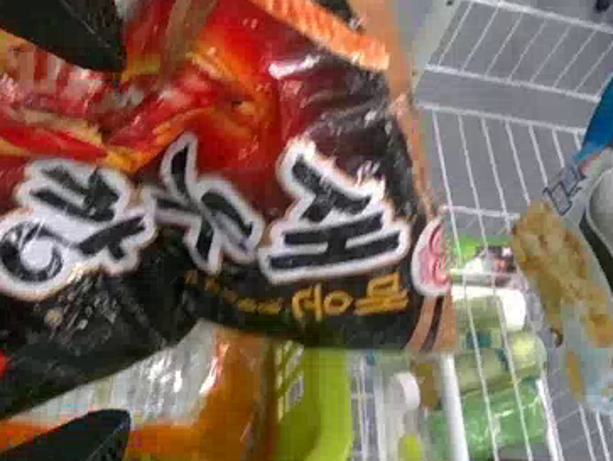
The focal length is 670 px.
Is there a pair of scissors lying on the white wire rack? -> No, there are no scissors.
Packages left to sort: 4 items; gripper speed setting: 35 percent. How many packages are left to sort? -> There are 4 items left to sort.
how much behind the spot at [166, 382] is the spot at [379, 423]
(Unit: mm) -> 455
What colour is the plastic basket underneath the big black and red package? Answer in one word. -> Green
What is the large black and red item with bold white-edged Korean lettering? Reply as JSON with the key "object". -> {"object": "food package"}
